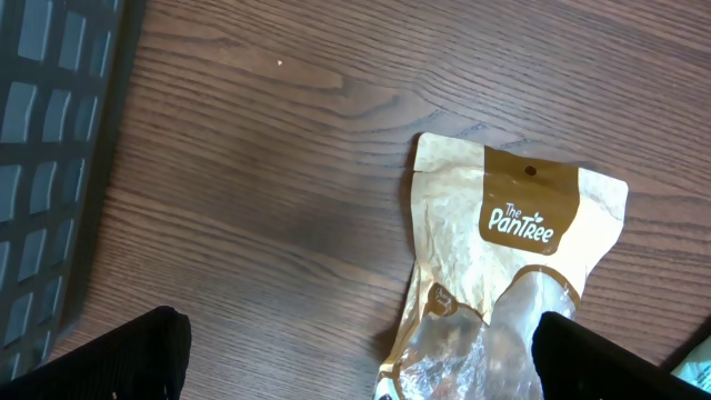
To be in line with the gold pouch near (501, 277), the fingertips should slide 91 mm right.
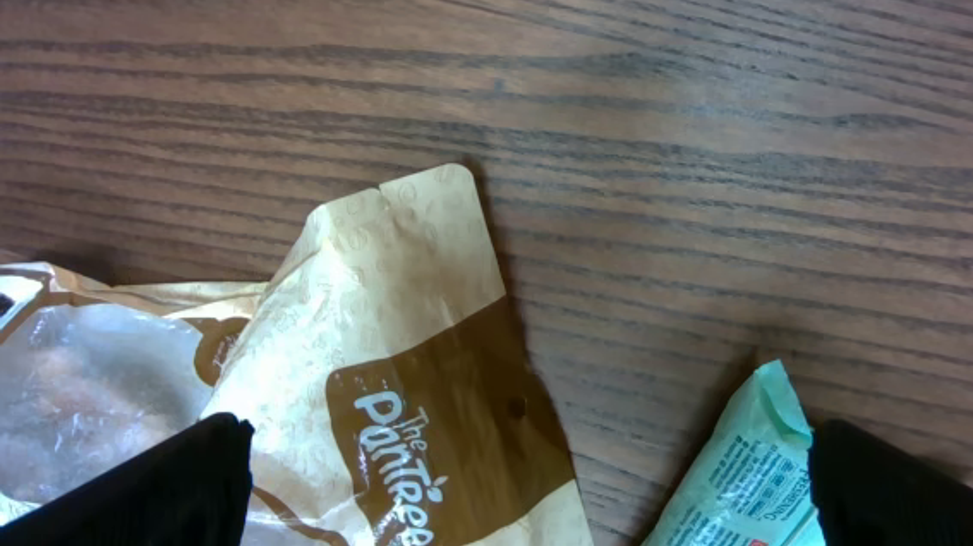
To be in line with the teal packet near (755, 469), the fingertips should slide 59 mm right.
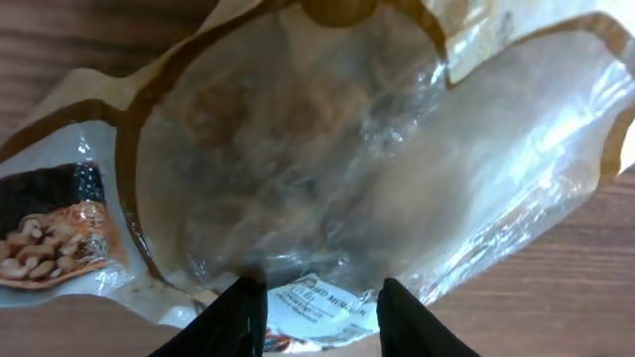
To be in line with the bag near (337, 149), the fingertips should slide 6 mm right.
